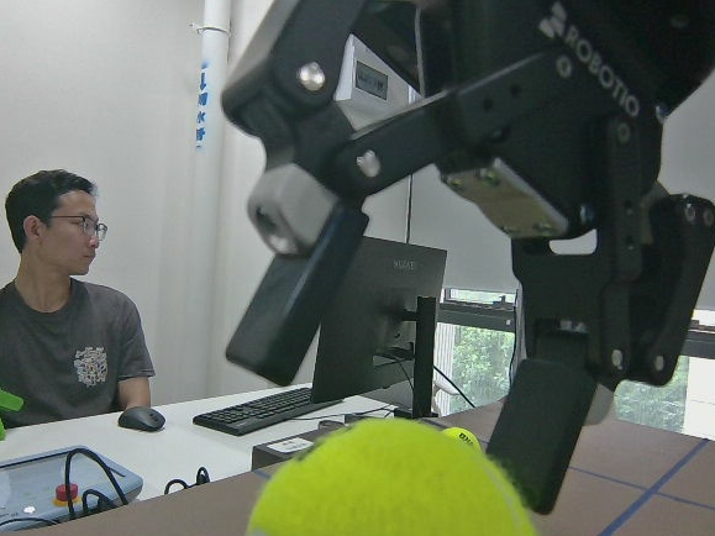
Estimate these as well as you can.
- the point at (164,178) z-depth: 253.7 cm.
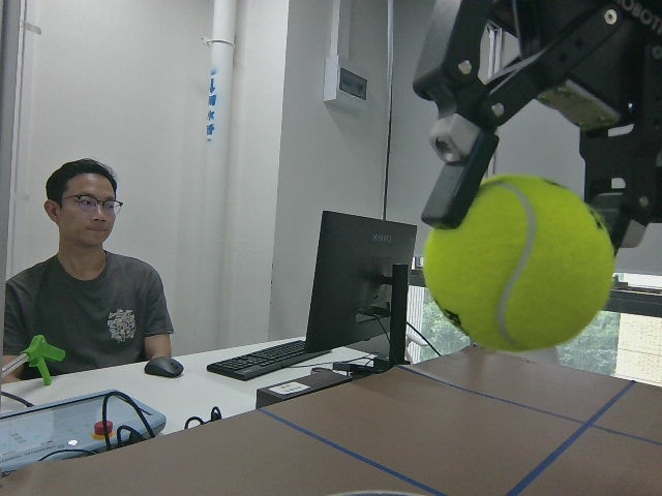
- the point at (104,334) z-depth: 138.4 cm.
